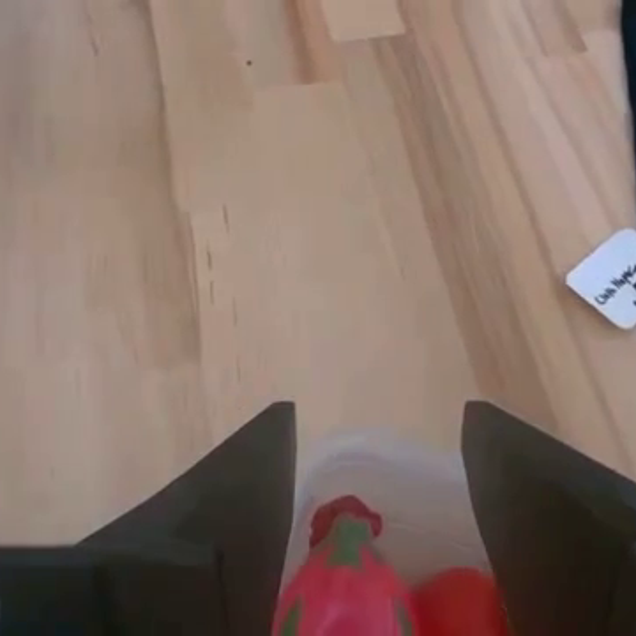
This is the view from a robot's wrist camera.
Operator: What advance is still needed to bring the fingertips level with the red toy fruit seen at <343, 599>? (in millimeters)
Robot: 29
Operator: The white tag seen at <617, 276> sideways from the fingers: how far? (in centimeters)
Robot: right 11.7
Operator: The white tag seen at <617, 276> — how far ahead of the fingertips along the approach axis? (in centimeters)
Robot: 15.2
